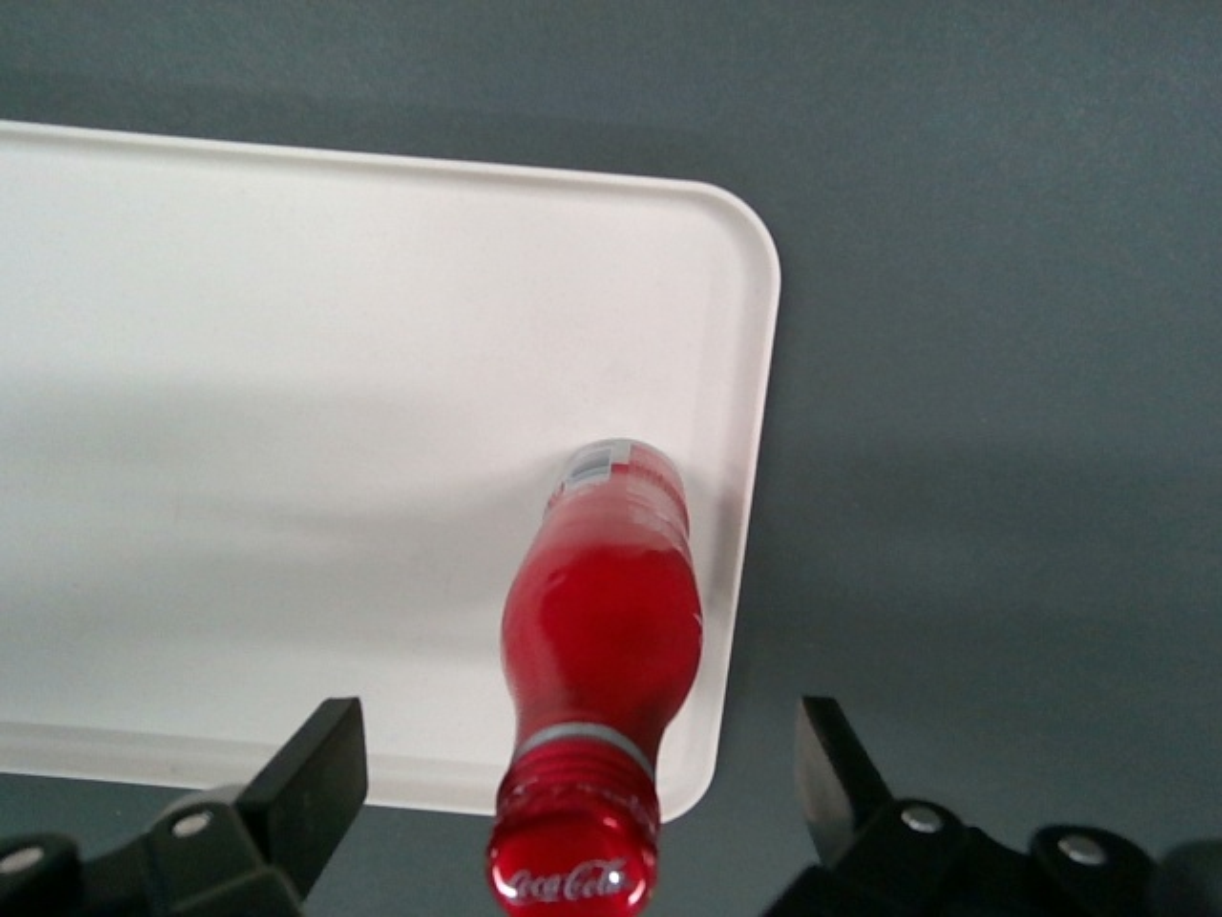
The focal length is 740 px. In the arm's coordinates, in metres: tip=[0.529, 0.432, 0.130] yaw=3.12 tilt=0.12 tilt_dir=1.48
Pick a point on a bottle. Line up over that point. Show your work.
Bottle: pixel (600, 629)
Where the gripper would land: (574, 711)
Error right in the image ≈ 0.006 m
Error up in the image ≈ 0.014 m
Image right, in the arm's axes = (cos(yaw), sin(yaw)) = (cos(3.12), sin(3.12)) = (-1.000, 0.022)
Image up, in the arm's axes = (-sin(yaw), cos(yaw)) = (-0.022, -1.000)
Move = error right × image right + error up × image up = 0.006 × (-1.000, 0.022) + 0.014 × (-0.022, -1.000) = (-0.006, -0.014) m
New position = tip + move = (0.529, 0.432) + (-0.006, -0.014) = (0.523, 0.418) m
Length of the move = √((-0.006)² + (-0.014)²) = 0.015 m
Lined up already (within 0.02 m)? 0.015 < 0.02, so yes
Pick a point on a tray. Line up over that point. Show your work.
Tray: pixel (302, 377)
Where the gripper would land: (574, 711)
Error right in the image ≈ -0.114 m
Error up in the image ≈ 0.053 m
Image right, in the arm's axes = (cos(yaw), sin(yaw)) = (cos(3.12), sin(3.12)) = (-1.000, 0.022)
Image up, in the arm's axes = (-sin(yaw), cos(yaw)) = (-0.022, -1.000)
Move = error right × image right + error up × image up = -0.114 × (-1.000, 0.022) + 0.053 × (-0.022, -1.000) = (0.113, -0.056) m
New position = tip + move = (0.529, 0.432) + (0.113, -0.056) = (0.642, 0.376) m
Length of the move = √(0.113² + (-0.056)²) = 0.126 m
Lined up already (within 0.02 m)? 0.126 ≥ 0.02, so no
